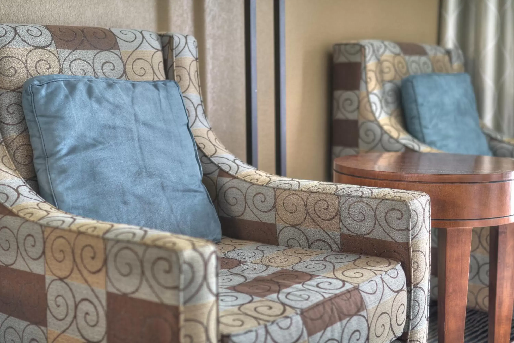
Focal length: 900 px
For a 0.5 metres opening, is the blue throw pillow at (117, 153) narrow enough? Answer: Yes.
What size is the second blue pillow at (443, 113) along its longest edge in metres? Tell me briefly. Answer: My estimate is 0.44 metres.
Compute the depth of the blue throw pillow at (117, 153) in camera coordinates. (Unit: metres) Tell me briefly. Answer: It's about 2.31 metres away.
